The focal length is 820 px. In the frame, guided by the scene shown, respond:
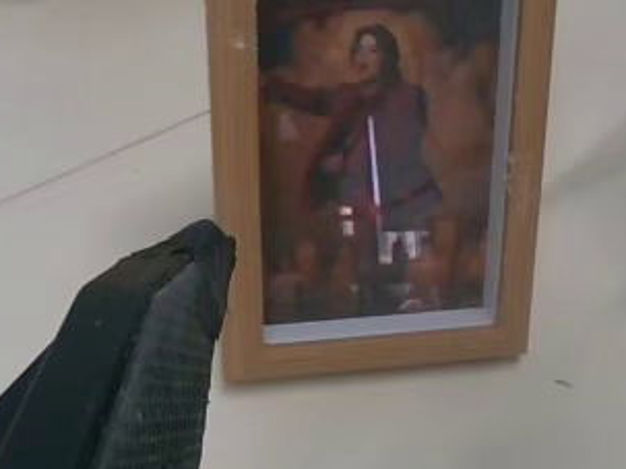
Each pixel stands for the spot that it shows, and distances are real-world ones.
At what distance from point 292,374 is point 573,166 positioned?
0.621ft

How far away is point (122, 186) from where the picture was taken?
1.219 ft

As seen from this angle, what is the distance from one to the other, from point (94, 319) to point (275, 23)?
0.620ft

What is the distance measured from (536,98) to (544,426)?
118 mm

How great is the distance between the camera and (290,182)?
273 mm

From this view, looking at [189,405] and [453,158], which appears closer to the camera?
[189,405]

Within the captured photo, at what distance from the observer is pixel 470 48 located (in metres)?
0.264

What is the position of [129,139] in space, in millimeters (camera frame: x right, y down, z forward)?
(-87, -46, 397)

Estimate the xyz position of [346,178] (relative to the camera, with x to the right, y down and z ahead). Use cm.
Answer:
(1.2, -1.9, 27.6)

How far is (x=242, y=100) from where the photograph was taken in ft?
0.835

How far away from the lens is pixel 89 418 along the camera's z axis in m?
0.066

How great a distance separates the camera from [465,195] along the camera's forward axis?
28.3cm

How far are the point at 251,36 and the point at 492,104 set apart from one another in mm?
84

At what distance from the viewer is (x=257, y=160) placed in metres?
0.265

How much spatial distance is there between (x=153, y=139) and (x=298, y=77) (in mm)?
154

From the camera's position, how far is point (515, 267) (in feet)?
0.961

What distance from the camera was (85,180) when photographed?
37.4 cm

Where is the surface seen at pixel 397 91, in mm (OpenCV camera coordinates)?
(28, -47, 267)

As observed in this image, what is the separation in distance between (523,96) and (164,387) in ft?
0.705

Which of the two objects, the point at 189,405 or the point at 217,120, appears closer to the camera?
the point at 189,405
